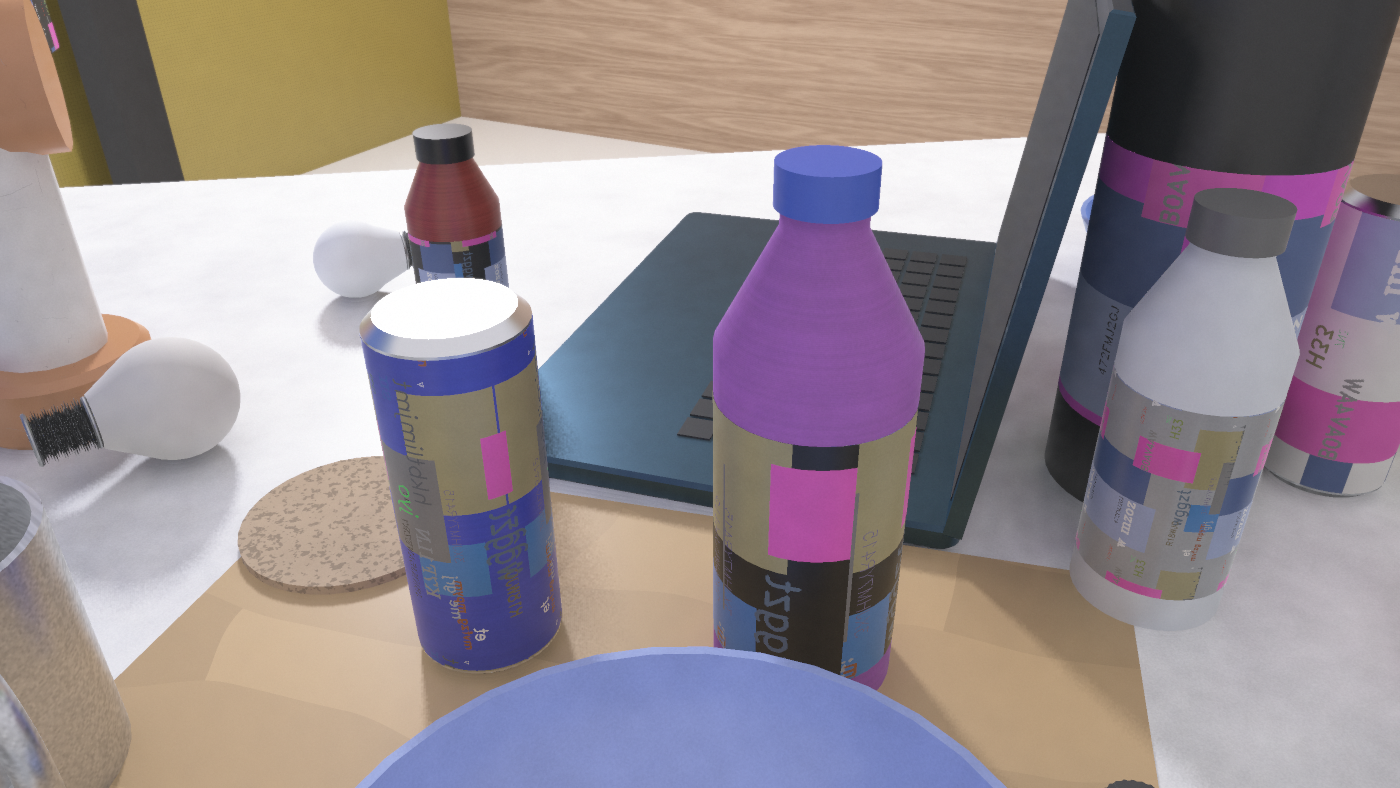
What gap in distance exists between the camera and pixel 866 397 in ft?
0.934

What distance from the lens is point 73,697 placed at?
30.4 cm

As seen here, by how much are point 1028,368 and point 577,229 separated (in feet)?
1.150

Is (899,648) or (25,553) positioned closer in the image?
(25,553)

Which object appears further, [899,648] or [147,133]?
[147,133]

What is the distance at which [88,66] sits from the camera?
229.9 cm

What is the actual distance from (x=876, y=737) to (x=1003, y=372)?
0.493 feet

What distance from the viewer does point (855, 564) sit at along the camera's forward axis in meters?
0.315

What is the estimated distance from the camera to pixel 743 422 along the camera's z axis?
29.9 centimetres

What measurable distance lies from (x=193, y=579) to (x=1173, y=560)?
0.378 metres

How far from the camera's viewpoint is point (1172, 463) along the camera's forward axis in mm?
347

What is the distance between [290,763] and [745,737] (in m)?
0.151

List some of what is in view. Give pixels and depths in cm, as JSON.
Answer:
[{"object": "bulb", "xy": [147, 405], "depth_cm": 45.2}]

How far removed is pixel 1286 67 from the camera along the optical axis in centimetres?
34.0

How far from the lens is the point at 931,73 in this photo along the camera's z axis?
280.5 cm

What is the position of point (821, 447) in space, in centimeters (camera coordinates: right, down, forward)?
(3.5, 1.5, 29.1)

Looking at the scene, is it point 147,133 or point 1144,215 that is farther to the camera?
point 147,133

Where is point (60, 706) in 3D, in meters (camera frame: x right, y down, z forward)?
(-0.189, 0.092, 0.300)
